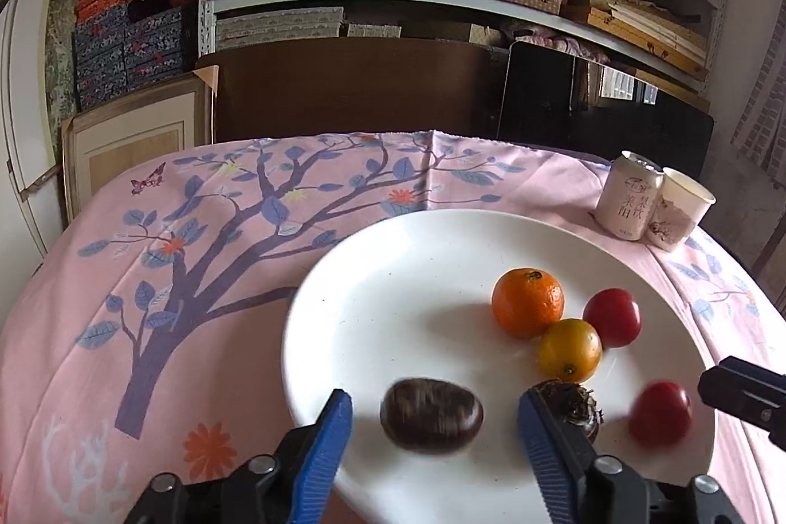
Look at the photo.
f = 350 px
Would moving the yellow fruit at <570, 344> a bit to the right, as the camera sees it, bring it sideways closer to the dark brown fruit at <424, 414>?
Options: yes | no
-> no
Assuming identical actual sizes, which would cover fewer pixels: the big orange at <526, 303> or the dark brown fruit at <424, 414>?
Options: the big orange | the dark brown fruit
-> the big orange
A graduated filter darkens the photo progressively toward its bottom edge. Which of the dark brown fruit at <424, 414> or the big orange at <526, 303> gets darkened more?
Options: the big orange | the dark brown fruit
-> the dark brown fruit
